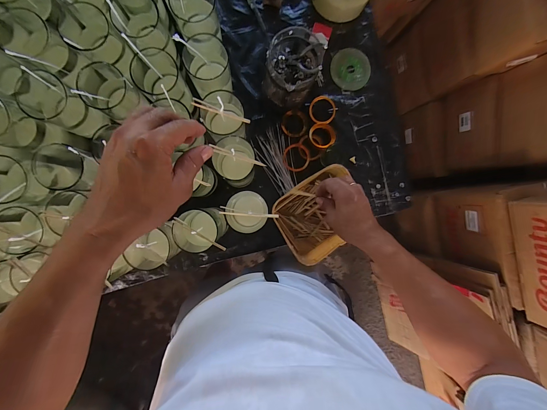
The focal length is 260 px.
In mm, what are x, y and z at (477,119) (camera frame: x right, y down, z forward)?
(877, -369, 1119)

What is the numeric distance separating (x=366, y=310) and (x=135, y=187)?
160.2 cm

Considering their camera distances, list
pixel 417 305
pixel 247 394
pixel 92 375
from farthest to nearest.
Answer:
pixel 92 375, pixel 417 305, pixel 247 394

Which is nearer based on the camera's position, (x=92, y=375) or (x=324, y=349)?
(x=324, y=349)

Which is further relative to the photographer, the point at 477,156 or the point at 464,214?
the point at 477,156

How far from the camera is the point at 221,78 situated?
466 mm

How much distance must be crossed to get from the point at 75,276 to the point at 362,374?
25.7 centimetres

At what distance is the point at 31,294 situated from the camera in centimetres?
22.4

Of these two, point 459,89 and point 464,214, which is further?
point 459,89

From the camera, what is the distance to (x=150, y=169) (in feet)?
0.742

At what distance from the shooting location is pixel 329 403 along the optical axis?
0.195m

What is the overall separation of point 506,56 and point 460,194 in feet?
1.695

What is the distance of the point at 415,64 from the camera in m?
1.329

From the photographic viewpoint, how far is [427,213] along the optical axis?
1.150m

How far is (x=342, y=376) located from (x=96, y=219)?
0.806 ft

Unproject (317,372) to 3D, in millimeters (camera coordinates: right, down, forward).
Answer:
(37, 141, 219)

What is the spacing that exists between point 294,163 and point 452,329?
42.3 centimetres

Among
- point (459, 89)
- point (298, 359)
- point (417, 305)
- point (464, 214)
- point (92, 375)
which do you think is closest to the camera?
point (298, 359)

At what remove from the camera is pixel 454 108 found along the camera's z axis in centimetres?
117.6

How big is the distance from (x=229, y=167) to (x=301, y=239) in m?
0.242

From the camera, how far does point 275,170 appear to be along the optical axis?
2.010 ft

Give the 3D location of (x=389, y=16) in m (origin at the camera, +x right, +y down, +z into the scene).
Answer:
(0.531, -0.864, 1.194)

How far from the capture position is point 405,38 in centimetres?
134.5
